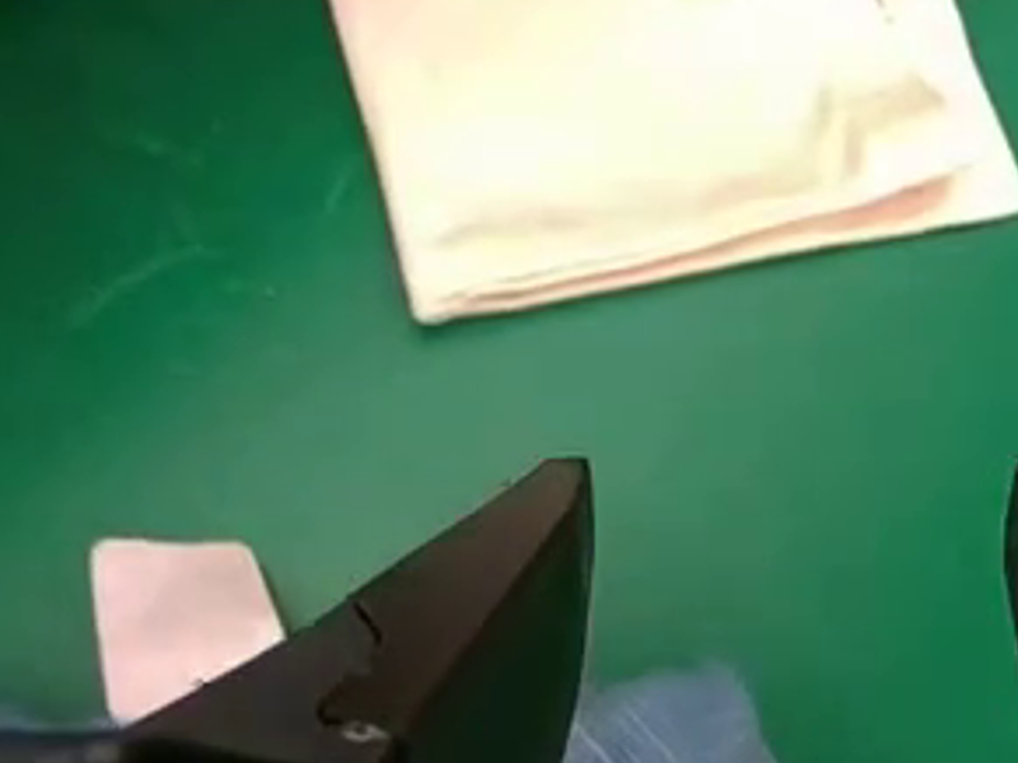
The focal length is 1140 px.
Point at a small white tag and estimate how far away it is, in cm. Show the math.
Pixel: (180, 596)
Edge pixels: (101, 633), (274, 611)
Span in the image = √((274 − 101)² + (633 − 611)²) = 174 px
Real span ≈ 3.6 cm
Depth = focal length × real span ÷ span in the image = 1140 × 3.6 ÷ 174 = 23.6 cm
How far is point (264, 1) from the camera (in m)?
0.316
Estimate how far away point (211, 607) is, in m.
0.250
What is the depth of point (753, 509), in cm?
28.8
